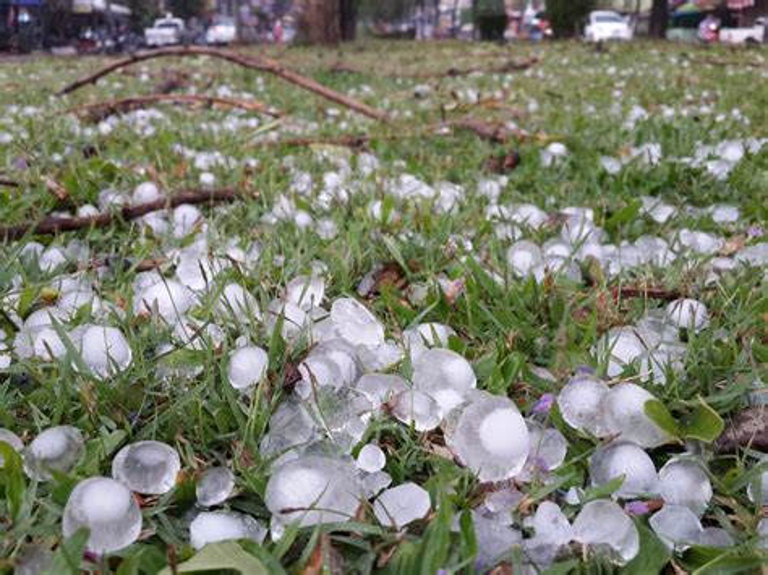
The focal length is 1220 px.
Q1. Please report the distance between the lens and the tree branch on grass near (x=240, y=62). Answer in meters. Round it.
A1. Approximately 1.37 meters.

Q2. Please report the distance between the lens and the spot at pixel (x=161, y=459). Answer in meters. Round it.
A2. Approximately 0.61 meters.

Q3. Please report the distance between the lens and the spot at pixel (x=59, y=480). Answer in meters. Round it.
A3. Approximately 0.60 meters.

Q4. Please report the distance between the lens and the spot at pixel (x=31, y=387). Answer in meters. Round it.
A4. Approximately 0.67 meters.

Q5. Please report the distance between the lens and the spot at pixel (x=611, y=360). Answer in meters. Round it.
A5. Approximately 0.69 meters.

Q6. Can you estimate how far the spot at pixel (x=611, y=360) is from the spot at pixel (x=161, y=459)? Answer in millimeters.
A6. Looks like 257 millimeters.

